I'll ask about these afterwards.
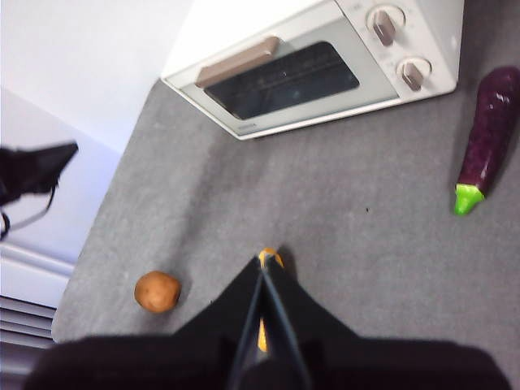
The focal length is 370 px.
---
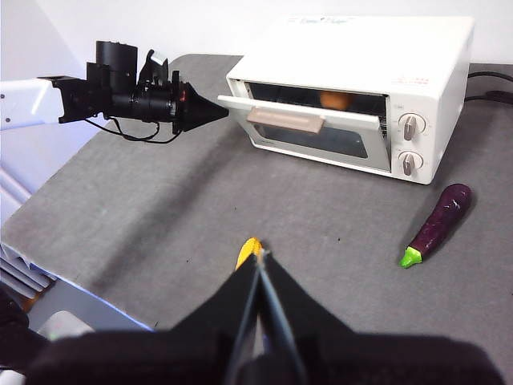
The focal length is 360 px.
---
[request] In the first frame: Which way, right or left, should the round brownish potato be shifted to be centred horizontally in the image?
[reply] right
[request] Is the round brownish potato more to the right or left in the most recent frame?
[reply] right
